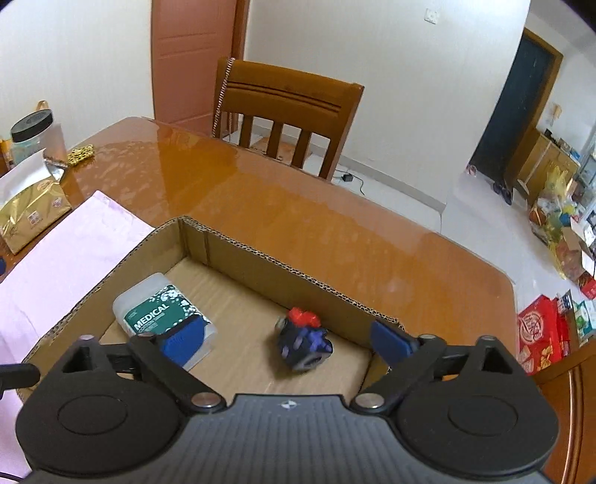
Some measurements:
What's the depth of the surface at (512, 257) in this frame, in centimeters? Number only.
169.2
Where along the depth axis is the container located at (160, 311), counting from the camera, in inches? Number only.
8.4
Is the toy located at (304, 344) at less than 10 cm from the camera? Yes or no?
no
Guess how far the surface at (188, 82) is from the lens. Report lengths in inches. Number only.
57.3
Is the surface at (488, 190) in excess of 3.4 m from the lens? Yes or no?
no
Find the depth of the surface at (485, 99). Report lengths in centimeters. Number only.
115.9
